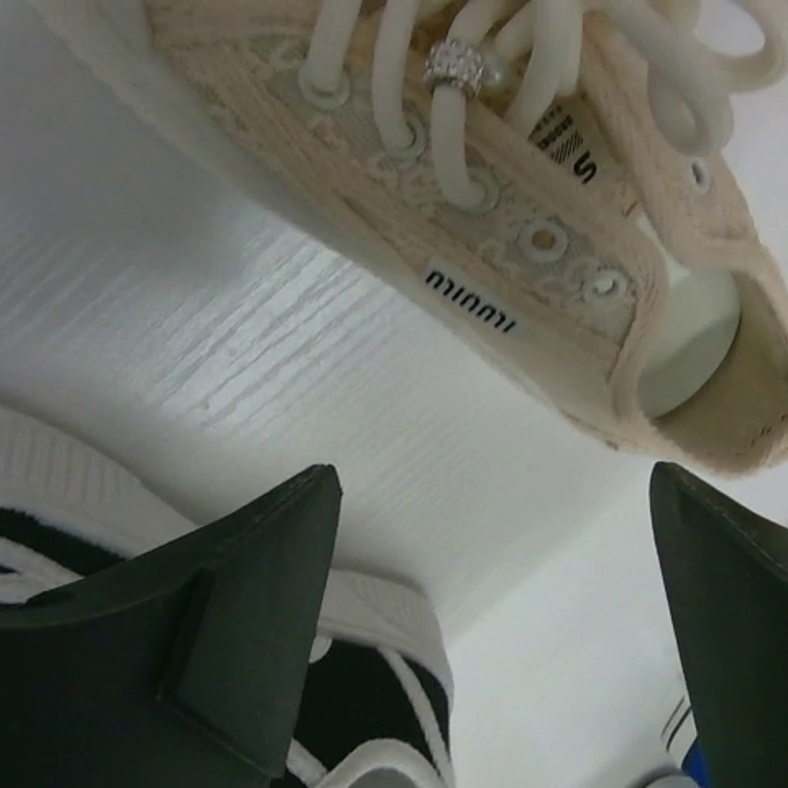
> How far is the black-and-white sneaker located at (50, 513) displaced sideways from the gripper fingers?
11 centimeters left
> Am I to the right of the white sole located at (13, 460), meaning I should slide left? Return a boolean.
true
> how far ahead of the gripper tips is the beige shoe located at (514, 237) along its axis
2 centimeters
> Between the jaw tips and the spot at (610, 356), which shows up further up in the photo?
the spot at (610, 356)
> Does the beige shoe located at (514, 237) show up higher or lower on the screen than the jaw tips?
higher
